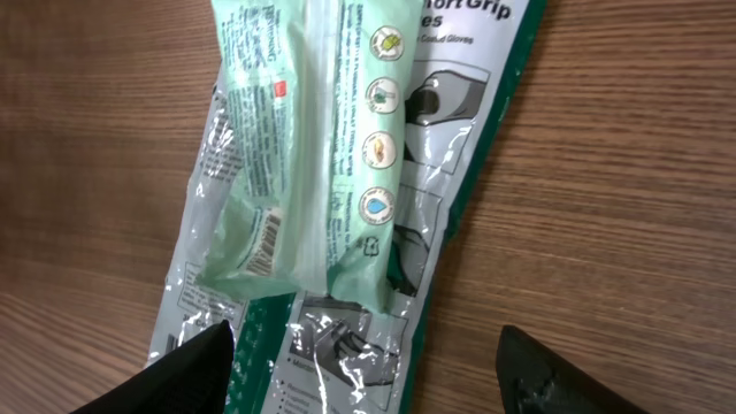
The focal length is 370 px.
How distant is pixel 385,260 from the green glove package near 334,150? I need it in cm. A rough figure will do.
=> ~4 cm.
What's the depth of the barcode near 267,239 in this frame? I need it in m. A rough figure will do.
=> ~0.14 m.
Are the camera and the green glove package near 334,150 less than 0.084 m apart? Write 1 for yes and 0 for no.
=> 0
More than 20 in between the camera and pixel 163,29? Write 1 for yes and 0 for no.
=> 0
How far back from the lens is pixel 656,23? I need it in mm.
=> ~125 mm.
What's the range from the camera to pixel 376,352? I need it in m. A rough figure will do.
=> ~0.15 m.
